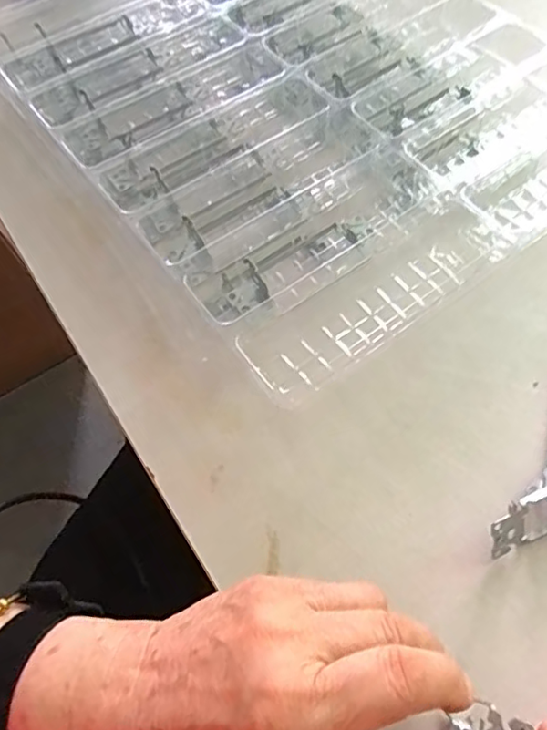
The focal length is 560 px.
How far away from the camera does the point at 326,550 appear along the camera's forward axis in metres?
0.307

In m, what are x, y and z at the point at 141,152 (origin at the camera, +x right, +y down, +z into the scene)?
(-0.086, -0.141, 0.380)

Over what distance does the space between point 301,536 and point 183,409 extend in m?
0.107

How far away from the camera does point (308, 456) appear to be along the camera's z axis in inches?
12.88

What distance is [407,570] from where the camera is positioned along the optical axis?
0.971 ft

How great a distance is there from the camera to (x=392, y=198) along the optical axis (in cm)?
37.3

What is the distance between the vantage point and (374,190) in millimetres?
375

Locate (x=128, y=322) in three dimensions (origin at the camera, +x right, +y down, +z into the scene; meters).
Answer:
(-0.099, -0.030, 0.398)

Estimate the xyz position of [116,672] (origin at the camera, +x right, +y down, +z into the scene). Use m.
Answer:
(-0.061, 0.121, 0.229)

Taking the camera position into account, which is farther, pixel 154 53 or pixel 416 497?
pixel 154 53

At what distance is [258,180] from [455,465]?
23.0 cm

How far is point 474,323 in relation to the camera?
14.09 inches

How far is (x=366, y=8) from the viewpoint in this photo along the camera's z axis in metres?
0.474

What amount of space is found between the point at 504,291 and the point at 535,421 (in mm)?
92

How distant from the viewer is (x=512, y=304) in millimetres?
362

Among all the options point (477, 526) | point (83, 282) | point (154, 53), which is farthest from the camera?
point (154, 53)

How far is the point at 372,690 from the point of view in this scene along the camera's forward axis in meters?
0.196

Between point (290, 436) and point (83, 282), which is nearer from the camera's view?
point (290, 436)

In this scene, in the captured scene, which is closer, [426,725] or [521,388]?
[426,725]

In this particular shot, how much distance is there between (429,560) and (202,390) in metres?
0.168

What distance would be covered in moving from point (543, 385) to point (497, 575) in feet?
0.392

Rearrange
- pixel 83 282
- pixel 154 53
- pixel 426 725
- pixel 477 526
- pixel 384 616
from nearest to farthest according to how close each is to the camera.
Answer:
1. pixel 384 616
2. pixel 426 725
3. pixel 477 526
4. pixel 83 282
5. pixel 154 53

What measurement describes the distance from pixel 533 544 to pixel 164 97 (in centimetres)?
39.5
